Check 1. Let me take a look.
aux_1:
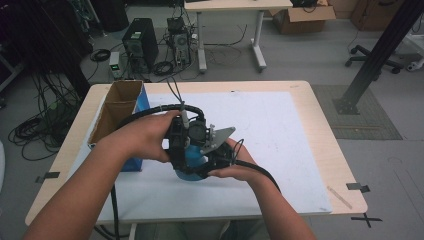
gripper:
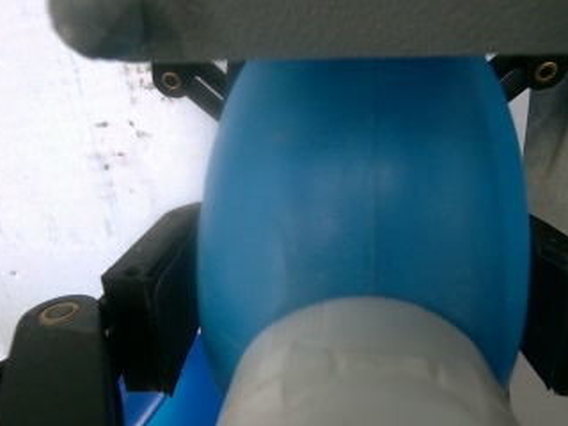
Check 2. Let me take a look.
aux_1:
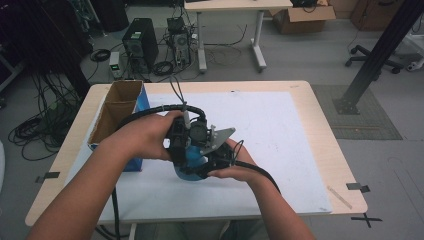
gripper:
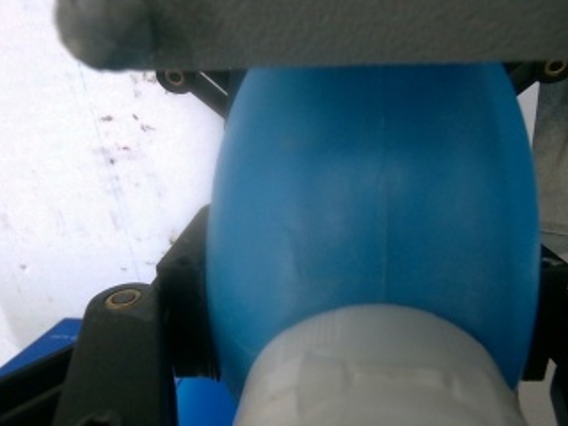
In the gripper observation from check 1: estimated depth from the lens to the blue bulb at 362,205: 2.4 inches
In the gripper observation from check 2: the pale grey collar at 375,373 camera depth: 2.0 inches
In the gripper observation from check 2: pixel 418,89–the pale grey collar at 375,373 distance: 1.8 inches
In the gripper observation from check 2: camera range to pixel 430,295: 2.5 inches
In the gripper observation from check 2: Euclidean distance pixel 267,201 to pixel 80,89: 10.7 inches
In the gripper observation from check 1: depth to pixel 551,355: 2.9 inches
